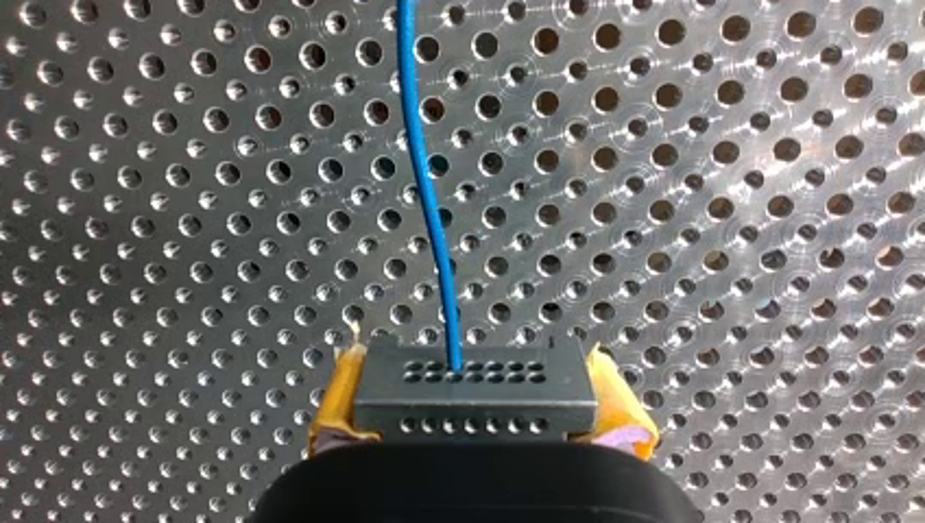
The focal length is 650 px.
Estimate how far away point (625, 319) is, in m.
0.256
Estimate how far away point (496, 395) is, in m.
0.111
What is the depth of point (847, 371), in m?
0.255
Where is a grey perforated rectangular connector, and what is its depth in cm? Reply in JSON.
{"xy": [518, 397], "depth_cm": 11.0}
